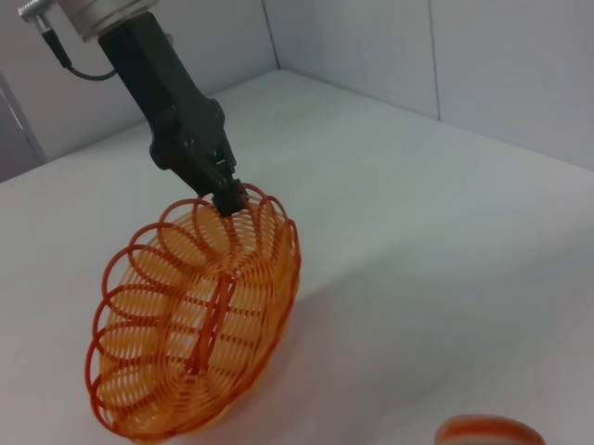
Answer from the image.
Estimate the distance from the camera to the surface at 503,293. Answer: About 39.6 cm.
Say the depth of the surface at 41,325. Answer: About 48.7 cm.
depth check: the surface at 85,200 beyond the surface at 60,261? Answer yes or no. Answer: Yes.
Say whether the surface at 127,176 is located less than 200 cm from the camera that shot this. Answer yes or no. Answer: Yes.
